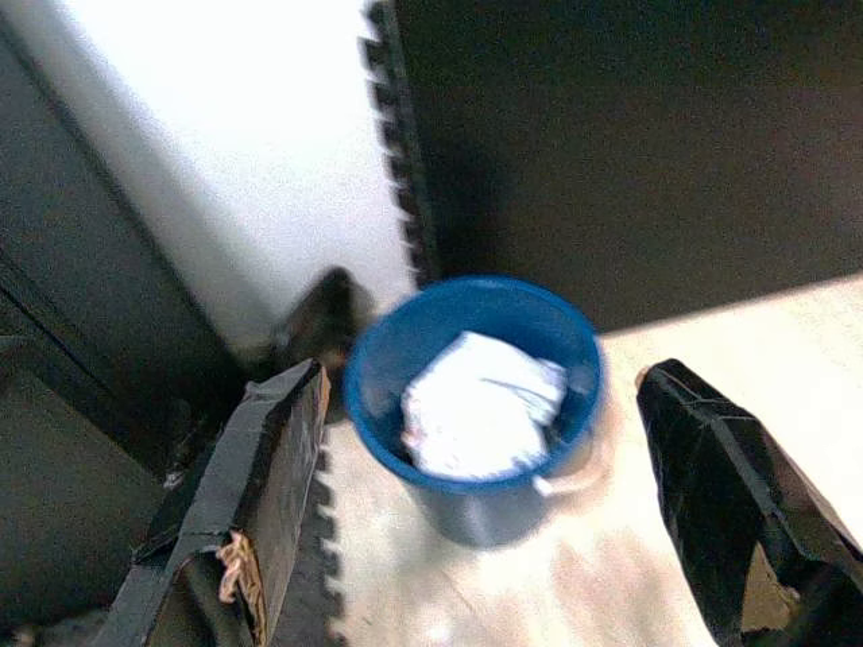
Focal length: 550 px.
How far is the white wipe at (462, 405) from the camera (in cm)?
79.4
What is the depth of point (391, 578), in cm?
80.2
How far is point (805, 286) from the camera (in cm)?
93.6
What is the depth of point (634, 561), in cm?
76.2
